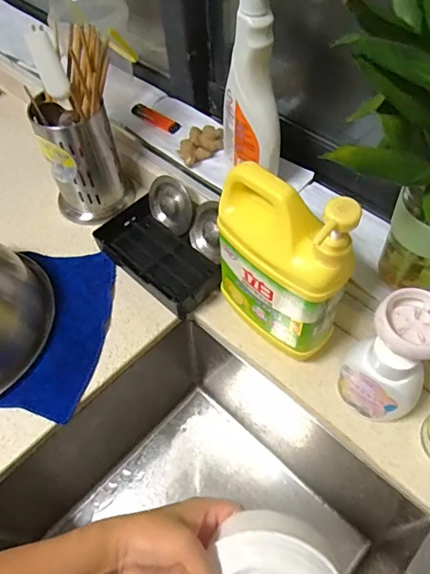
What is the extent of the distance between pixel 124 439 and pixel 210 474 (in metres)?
0.141

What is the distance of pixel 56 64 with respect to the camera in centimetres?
59.9

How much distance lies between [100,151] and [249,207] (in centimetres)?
29.7

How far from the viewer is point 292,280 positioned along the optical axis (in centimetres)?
44.0

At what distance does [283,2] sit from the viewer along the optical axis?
0.694 metres

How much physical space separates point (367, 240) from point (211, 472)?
41.7 cm

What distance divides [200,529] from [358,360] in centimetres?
22.2

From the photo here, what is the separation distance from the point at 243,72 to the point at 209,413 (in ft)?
1.668

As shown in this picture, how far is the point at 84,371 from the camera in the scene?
568 millimetres

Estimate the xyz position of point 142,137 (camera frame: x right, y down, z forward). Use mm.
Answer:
(-109, -225, 692)

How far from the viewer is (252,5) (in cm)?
46.2

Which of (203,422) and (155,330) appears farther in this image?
(203,422)

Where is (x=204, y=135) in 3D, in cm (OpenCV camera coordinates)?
(-1.5, -21.9, 66.6)

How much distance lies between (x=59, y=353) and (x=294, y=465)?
38.2 centimetres

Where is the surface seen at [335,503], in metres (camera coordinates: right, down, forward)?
(0.175, 0.313, 0.666)

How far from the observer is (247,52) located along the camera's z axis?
19.32 inches

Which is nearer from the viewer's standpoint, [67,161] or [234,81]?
[234,81]

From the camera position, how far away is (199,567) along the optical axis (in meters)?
0.356

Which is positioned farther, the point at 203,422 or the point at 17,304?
the point at 203,422

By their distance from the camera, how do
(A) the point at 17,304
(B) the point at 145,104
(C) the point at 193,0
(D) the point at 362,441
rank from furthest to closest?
(B) the point at 145,104 → (C) the point at 193,0 → (A) the point at 17,304 → (D) the point at 362,441

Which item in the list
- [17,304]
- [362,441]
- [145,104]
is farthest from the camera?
[145,104]

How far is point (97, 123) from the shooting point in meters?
0.617

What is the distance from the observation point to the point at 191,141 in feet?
2.165
